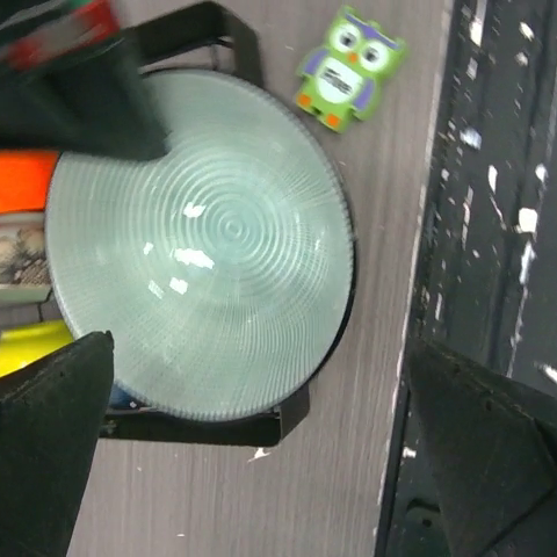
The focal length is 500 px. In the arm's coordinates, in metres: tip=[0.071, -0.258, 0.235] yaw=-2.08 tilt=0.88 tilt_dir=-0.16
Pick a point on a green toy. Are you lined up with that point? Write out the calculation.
Green toy: at (345, 69)
Spot straight below the gripper: (284, 331)
Gap right in the picture: about -0.024 m, ignoring height (the point only appears right of the landing spot because of the viewpoint)
Gap up in the picture: about 0.146 m
Picture right, in the arm's axes = (cos(yaw), sin(yaw)) = (cos(-2.08), sin(-2.08)) = (-0.487, -0.873)
Picture up, in the arm's axes = (-sin(yaw), cos(yaw)) = (0.873, -0.487)
Move = gap right * picture right + gap up * picture up = -0.024 * (-0.487, -0.873) + 0.146 * (0.873, -0.487) = (0.139, -0.050) m
Goal = tip + move = (0.071, -0.258) + (0.139, -0.050) = (0.210, -0.308) m
Length of the move = sqrt(0.139^2 + (-0.050)^2) = 0.148 m
Lined up (within 0.02 m)? 0.148 >= 0.02, so no
